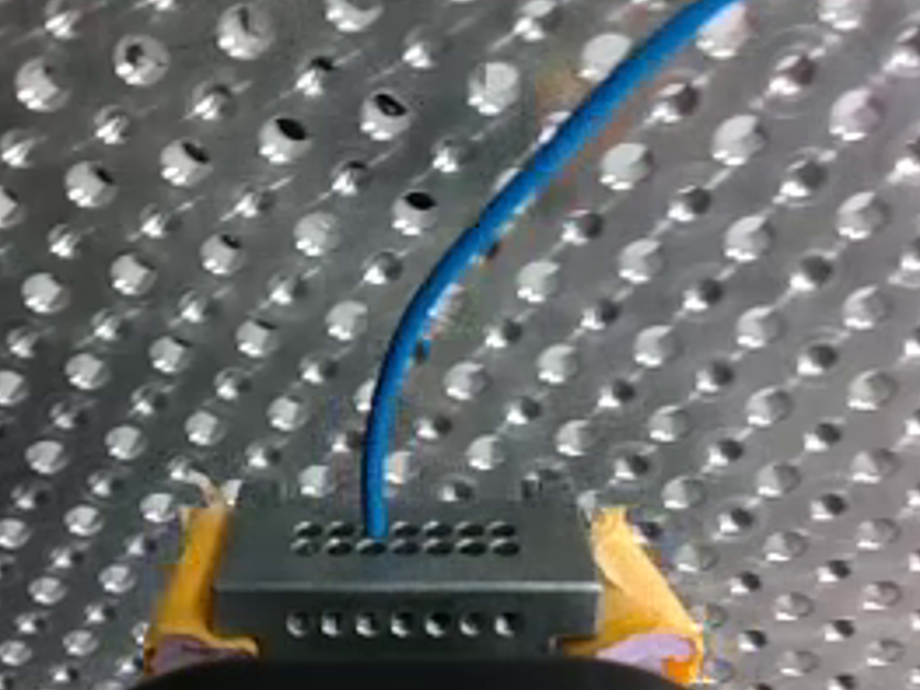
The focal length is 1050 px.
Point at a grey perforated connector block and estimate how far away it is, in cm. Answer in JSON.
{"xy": [470, 586], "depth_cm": 10.7}
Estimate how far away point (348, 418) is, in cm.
23.3
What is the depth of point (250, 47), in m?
0.188
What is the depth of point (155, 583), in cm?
26.7
